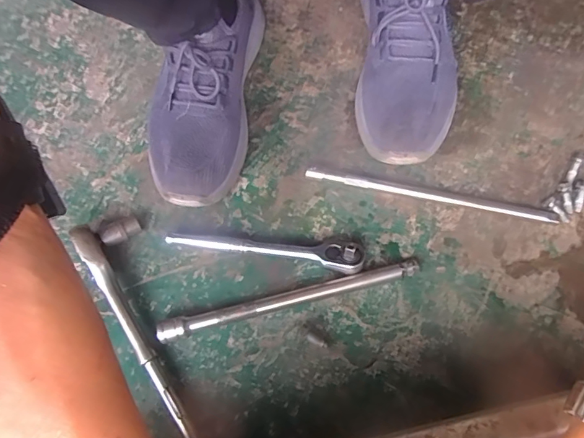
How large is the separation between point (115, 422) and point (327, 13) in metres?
0.501

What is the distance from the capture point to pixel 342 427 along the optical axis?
379mm

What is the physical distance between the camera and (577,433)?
0.209 metres

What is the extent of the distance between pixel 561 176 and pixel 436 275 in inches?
6.62

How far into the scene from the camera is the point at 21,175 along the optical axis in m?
0.192

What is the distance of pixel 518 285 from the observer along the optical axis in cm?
41.9

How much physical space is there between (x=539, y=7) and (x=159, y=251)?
0.503 meters

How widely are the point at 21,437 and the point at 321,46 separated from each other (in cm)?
47.8

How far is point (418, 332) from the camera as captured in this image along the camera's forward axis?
1.339 ft

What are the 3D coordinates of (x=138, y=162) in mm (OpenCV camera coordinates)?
(-166, -60, 494)

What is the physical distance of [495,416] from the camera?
0.289m

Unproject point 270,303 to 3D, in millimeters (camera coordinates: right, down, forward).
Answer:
(-20, 80, 416)

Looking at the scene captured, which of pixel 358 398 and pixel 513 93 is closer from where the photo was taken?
pixel 358 398

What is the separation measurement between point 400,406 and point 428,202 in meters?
0.201

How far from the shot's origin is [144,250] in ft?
1.490

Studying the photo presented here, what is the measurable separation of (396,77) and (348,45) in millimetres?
106

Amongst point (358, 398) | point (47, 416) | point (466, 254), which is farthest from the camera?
point (466, 254)

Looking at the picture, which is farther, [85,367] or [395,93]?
[395,93]

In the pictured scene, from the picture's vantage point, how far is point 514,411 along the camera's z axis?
28.9 cm

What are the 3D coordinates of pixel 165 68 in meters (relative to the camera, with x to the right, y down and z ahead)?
(-0.126, -0.149, 0.463)

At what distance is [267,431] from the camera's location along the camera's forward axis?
15.12 inches

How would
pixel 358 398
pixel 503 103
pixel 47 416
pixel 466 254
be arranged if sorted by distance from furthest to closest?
pixel 503 103 > pixel 466 254 > pixel 358 398 > pixel 47 416

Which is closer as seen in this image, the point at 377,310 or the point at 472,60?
the point at 377,310
